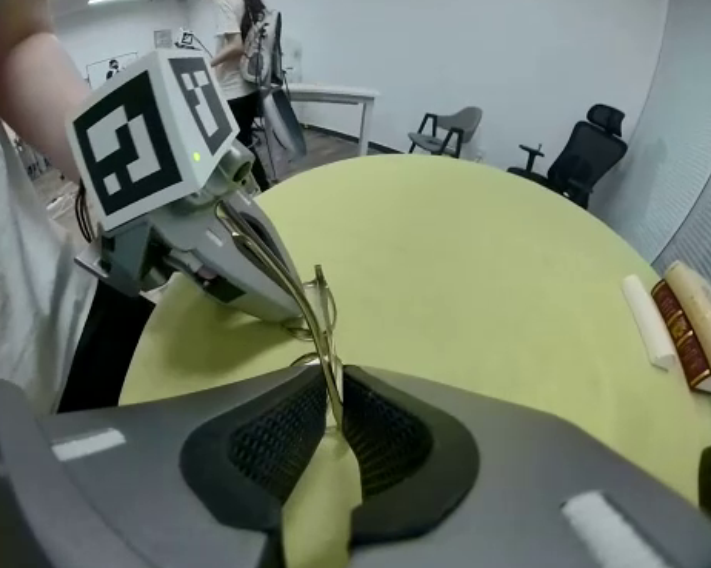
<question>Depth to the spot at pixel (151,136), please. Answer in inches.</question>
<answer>I'd estimate 2.4 inches.</answer>
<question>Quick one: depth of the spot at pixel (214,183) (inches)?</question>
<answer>The spot at pixel (214,183) sits about 4.4 inches away.</answer>
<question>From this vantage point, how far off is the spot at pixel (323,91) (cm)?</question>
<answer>Looks like 123.3 centimetres.</answer>
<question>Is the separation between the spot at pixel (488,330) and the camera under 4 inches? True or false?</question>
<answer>false</answer>
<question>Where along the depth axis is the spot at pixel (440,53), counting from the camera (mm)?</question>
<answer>I'd estimate 1491 millimetres.</answer>
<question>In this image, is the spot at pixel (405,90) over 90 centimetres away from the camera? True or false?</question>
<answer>true</answer>
